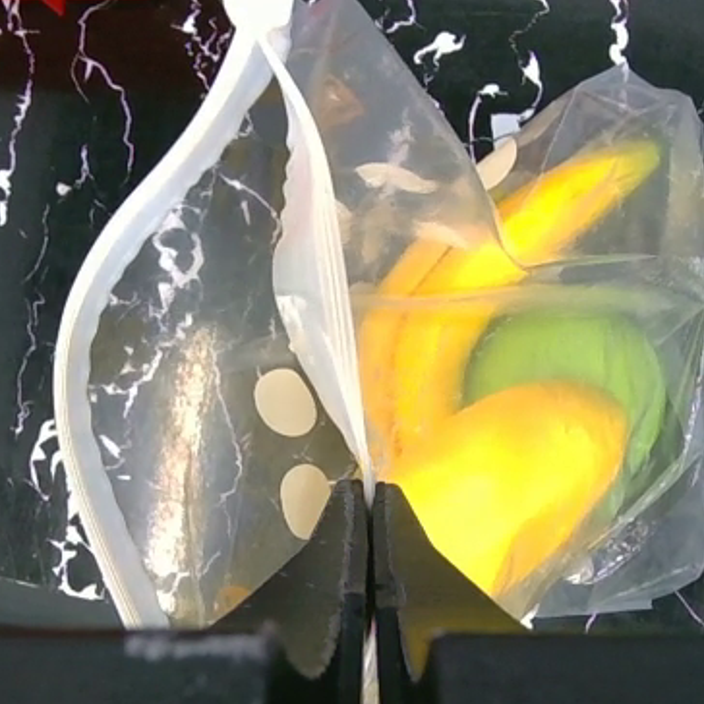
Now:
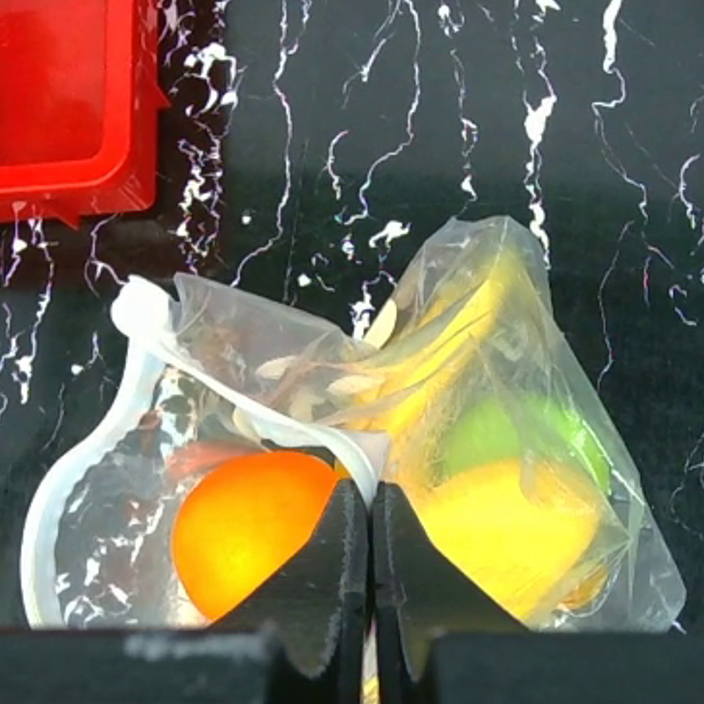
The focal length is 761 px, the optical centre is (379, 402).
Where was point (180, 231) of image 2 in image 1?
[187, 26]
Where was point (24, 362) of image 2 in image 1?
[1, 177]
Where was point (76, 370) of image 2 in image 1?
[62, 190]
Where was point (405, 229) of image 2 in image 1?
[458, 43]
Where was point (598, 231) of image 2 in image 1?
[690, 63]
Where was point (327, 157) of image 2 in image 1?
out of view
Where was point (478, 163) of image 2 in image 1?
out of view
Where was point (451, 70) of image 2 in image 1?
out of view
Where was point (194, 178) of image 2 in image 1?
out of view
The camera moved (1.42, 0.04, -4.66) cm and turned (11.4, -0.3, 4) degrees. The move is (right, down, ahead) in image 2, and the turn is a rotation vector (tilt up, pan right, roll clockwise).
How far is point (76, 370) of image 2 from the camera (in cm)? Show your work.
Match in image 1: (62, 190)
Lens distortion: small
Without the rotation = (62, 190) rotated by (-11.4, 0.3, -4) degrees = (68, 368)
Parallax in x = 68 − 76 = -8 px, too small to triangulate
Depth by eye ≈ 42.0 cm
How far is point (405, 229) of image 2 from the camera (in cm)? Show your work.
Match in image 1: (458, 43)
Lens distortion: small
Without the rotation = (458, 43) rotated by (-11.4, 0.3, -4) degrees = (438, 210)
Parallax in x = 438 − 405 = 33 px
Pixels from centre = 438 − 379 = 59 px
Depth = (focal length × move right − pixels from centre × move ahead) / parallax = (761 × 1.42 − 59 × (-4.66)) / 33 = (1080.62 − (-274.94)) / 33 = 1355.56 / 33 = 41.1 cm
